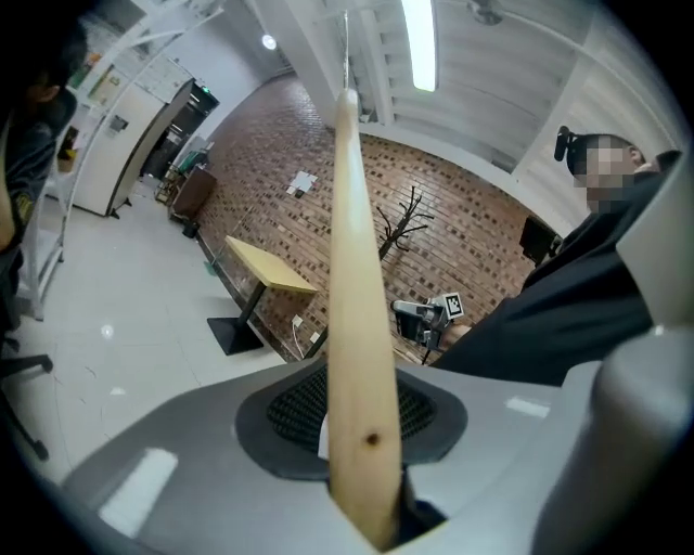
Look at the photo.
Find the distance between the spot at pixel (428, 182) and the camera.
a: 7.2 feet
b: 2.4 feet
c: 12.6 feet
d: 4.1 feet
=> d
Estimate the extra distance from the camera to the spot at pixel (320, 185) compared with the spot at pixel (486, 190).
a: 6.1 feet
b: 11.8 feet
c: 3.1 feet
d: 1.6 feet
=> d
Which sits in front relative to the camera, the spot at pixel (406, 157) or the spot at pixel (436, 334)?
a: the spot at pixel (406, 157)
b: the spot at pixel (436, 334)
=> b
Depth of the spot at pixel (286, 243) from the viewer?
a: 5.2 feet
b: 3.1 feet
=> a
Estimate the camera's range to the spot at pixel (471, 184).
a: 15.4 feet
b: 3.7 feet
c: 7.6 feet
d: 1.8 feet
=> b
